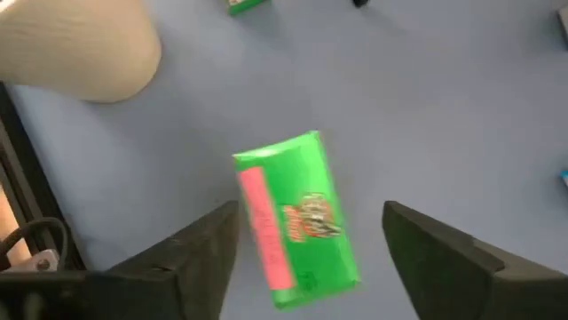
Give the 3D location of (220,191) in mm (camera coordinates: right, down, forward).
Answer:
(-58, 25, 253)

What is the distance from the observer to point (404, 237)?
0.296 ft

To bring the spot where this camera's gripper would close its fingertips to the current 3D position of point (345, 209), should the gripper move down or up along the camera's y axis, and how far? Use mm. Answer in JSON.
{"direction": "down", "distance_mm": 22}

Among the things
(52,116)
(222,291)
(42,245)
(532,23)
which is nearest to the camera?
(222,291)

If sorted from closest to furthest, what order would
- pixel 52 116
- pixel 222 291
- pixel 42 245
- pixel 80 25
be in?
pixel 222 291
pixel 80 25
pixel 42 245
pixel 52 116

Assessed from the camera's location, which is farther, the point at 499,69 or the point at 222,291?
the point at 499,69

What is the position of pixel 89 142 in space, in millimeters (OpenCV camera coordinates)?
(-175, -18, 252)

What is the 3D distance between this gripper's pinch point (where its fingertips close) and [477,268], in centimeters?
5.8

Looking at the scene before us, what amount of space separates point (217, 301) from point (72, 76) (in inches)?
7.31

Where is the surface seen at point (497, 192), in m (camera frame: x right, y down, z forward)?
(0.193, 0.027, 0.260)

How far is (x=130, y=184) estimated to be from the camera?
0.823 feet

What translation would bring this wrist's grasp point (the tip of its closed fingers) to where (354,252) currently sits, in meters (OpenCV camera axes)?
(0.050, 0.060, 0.143)

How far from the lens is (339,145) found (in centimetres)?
25.9

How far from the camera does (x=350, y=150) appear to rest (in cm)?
25.9

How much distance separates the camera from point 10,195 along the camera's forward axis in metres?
0.23

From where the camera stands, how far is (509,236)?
0.845ft

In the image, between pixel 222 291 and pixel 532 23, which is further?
pixel 532 23

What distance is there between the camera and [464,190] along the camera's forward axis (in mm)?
259

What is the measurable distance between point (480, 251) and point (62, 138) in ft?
1.01

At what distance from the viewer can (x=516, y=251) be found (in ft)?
0.84

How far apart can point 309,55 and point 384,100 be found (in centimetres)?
8.1

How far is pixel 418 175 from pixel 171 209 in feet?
0.73

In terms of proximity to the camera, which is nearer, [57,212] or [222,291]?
[222,291]

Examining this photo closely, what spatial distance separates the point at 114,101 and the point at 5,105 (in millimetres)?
89

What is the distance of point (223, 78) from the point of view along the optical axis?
0.26 m

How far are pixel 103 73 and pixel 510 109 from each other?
0.35 m

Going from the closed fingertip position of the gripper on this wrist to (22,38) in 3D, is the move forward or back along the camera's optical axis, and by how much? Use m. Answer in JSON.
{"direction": "forward", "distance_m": 0.033}
